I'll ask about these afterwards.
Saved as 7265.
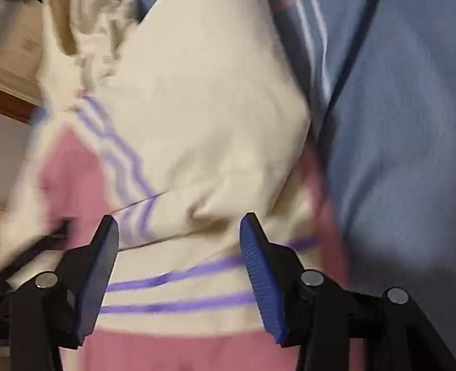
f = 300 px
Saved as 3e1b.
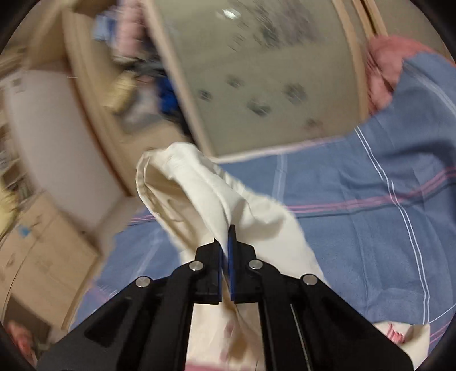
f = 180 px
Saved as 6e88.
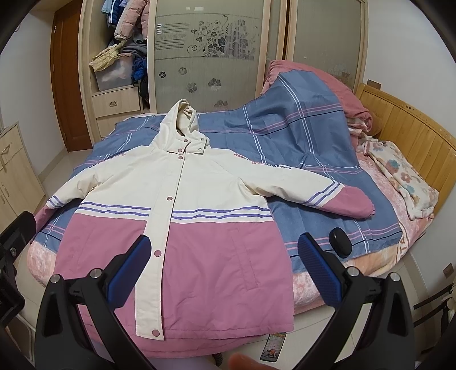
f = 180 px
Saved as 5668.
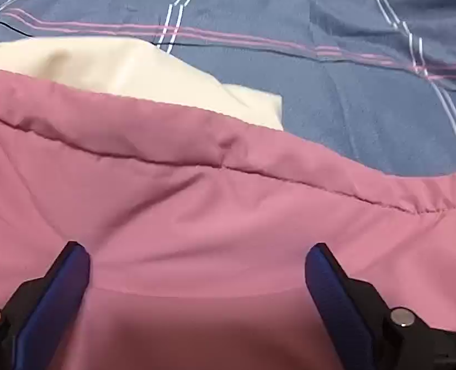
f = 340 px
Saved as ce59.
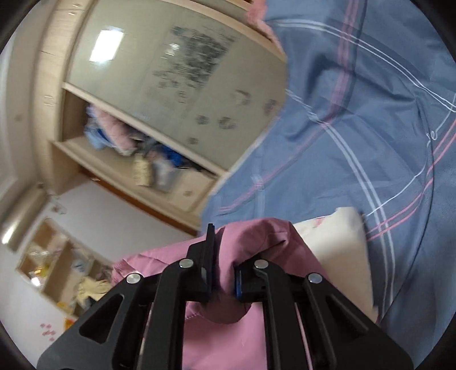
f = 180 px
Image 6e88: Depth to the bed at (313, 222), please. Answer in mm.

Estimated at 428 millimetres.

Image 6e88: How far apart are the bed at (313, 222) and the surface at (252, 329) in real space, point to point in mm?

About 314 millimetres apart.

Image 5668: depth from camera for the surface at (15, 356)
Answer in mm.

Its depth is about 60 millimetres.

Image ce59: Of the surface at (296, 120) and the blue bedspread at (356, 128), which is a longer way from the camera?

Probably the surface at (296, 120).

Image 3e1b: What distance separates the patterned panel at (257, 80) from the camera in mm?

Close to 598 millimetres.

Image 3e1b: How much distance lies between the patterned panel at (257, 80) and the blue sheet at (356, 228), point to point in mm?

roughly 617 millimetres

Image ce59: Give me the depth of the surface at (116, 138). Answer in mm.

Maybe 1031 millimetres.

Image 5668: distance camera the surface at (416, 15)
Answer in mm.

Maybe 387 millimetres.

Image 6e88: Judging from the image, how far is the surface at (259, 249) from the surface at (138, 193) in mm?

Somewhere around 344 millimetres.

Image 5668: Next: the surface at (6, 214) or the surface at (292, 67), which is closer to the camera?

The surface at (6, 214) is the nearer one.

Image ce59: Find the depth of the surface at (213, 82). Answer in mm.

Roughly 788 millimetres.

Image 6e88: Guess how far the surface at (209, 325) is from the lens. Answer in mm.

Somewhere near 242 millimetres.

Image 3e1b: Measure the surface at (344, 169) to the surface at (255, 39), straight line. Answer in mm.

My estimate is 567 millimetres.

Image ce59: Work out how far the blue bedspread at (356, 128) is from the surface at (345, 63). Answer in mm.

They're about 153 millimetres apart.

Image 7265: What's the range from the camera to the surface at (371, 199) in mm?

About 132 millimetres.

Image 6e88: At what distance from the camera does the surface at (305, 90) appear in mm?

The depth is 705 millimetres.

